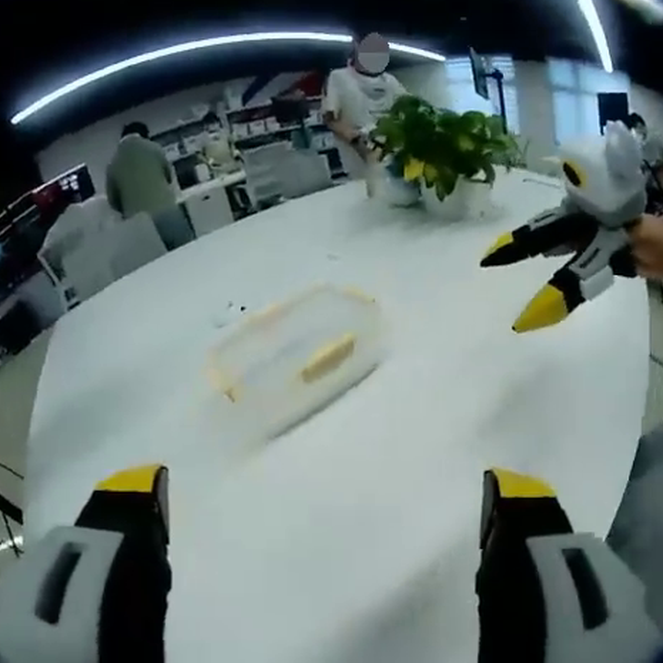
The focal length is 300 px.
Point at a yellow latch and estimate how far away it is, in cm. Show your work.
Position in the image: (330, 357)
Edge pixels: (300, 376), (355, 340)
Span in the image = sqrt((355 - 300)^2 + (376 - 340)^2) = 66 px
True span ≈ 6.9 cm
Distance = focal length * true span / span in the image = 300 * 6.9 / 66 = 31.4 cm
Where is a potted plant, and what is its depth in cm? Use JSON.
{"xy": [446, 150], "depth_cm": 57.0}
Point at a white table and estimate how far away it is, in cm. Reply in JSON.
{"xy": [446, 449], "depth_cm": 25.3}
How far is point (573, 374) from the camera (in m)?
0.276
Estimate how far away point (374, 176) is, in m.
0.861
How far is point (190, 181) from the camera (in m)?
4.171
